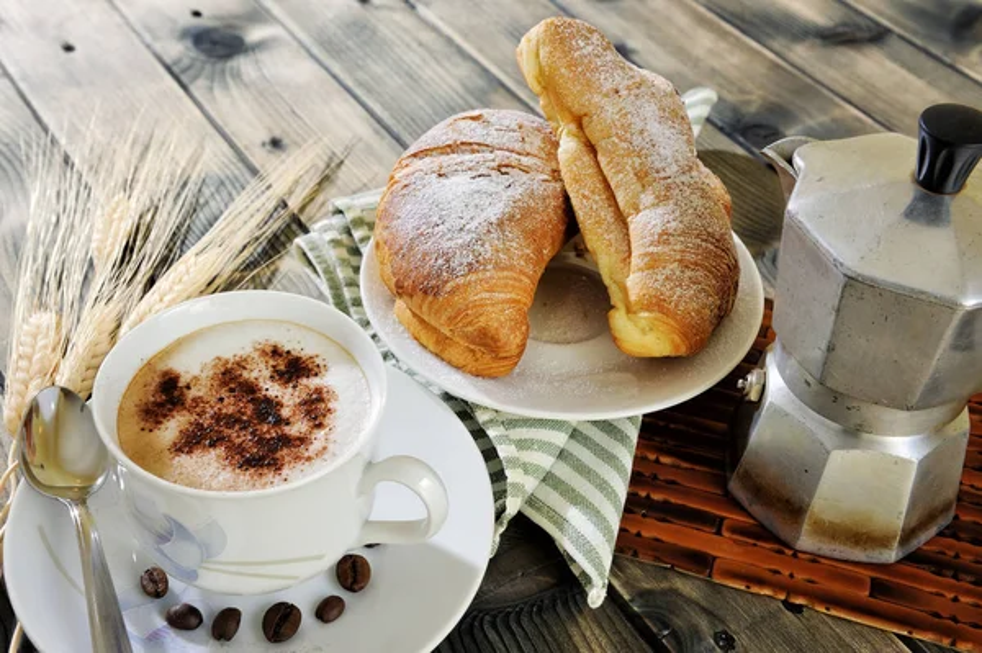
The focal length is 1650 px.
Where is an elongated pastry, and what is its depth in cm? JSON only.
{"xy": [635, 189], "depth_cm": 66.6}
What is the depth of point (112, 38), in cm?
87.0
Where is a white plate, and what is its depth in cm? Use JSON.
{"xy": [585, 359], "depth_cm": 65.8}
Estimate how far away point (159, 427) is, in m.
0.54
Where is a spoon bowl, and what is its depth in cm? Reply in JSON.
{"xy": [63, 447], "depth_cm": 56.0}
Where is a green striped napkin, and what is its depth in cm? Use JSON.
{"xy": [508, 442], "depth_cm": 62.3}
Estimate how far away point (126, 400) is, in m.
0.55
